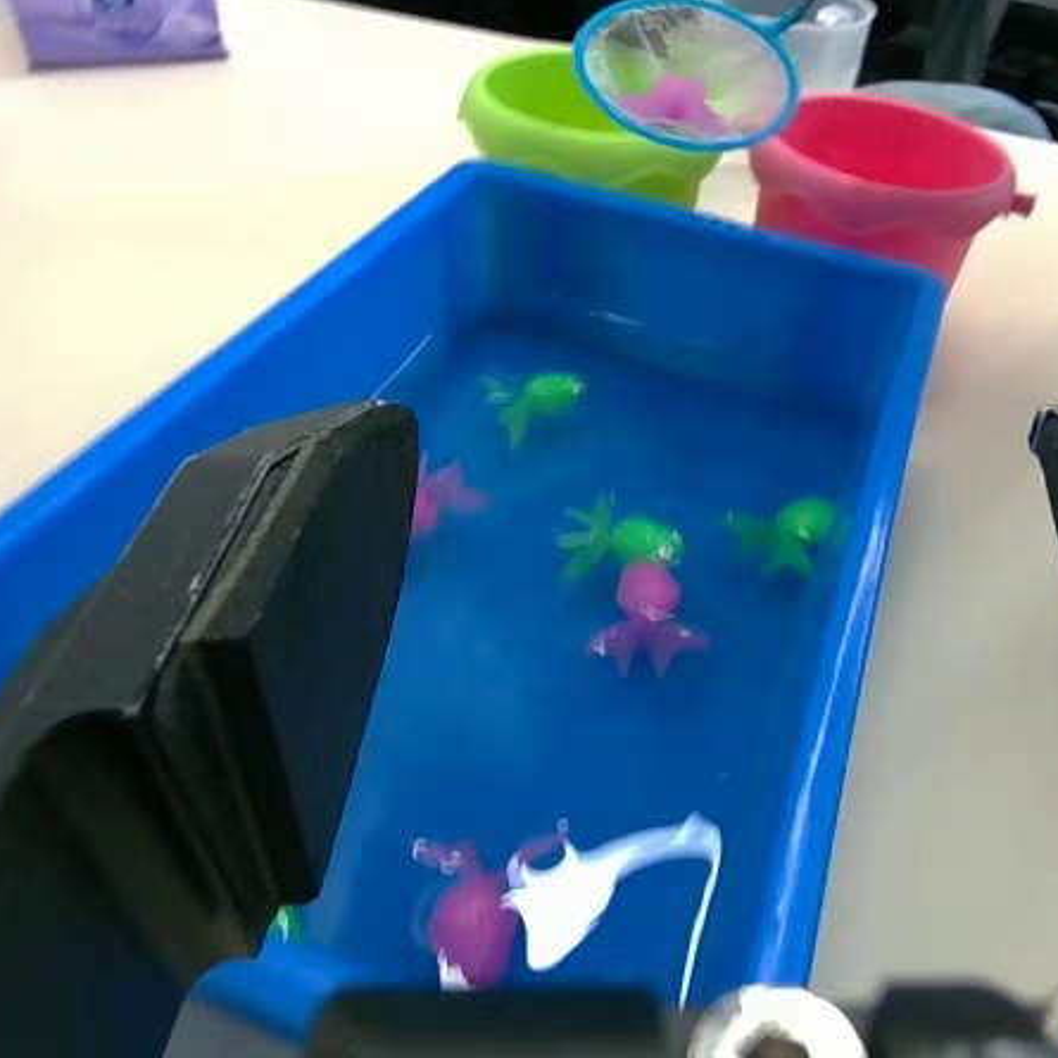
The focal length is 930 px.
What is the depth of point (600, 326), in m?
0.381
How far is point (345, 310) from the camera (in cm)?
30.5
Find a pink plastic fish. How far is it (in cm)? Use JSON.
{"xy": [647, 588], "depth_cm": 27.6}
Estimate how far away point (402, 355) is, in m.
0.346
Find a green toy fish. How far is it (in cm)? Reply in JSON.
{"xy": [800, 529], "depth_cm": 29.5}
